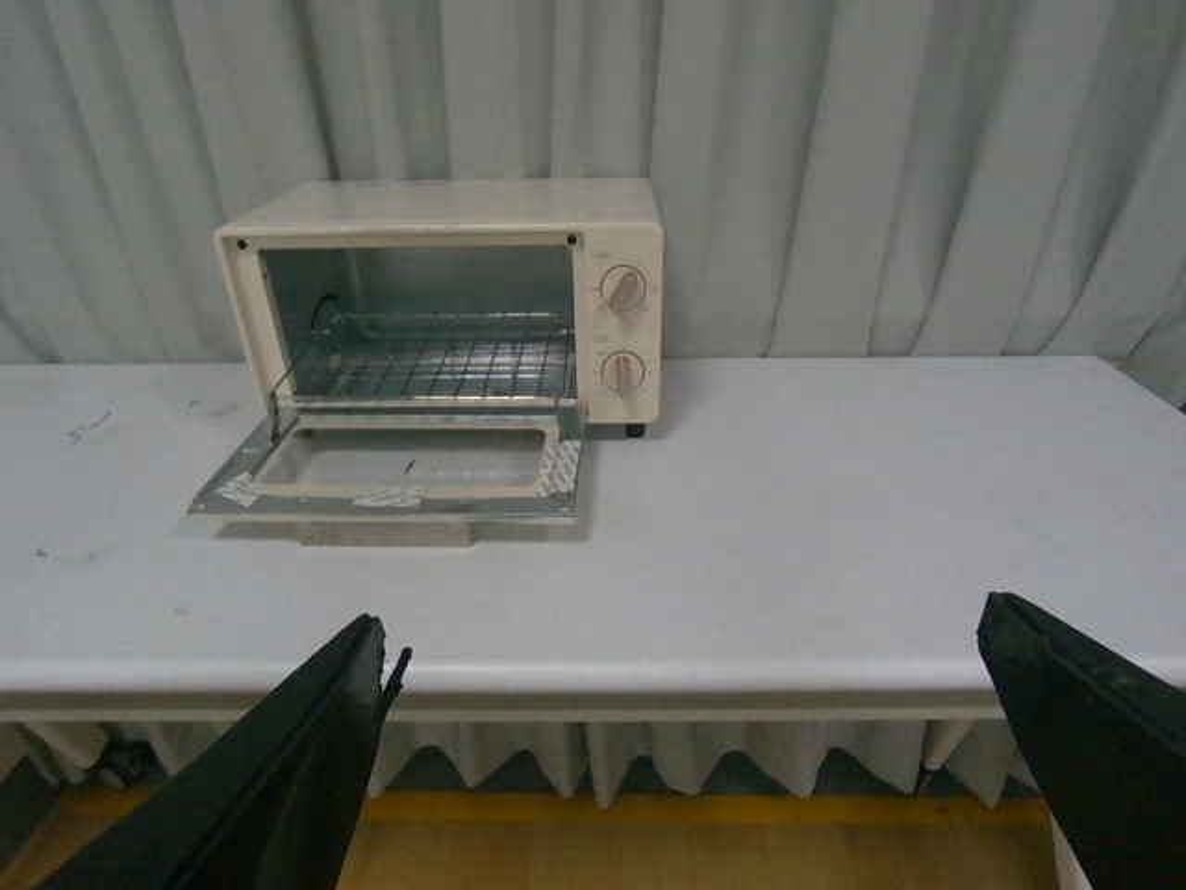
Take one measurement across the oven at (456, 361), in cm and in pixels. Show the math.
Actual span ≈ 36.1 cm
Endpoints: (249, 361), (658, 361)
Span in pixels = 658 − 249 = 409 px
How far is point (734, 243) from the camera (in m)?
0.725
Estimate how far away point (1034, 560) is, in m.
0.517
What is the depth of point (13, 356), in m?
0.833
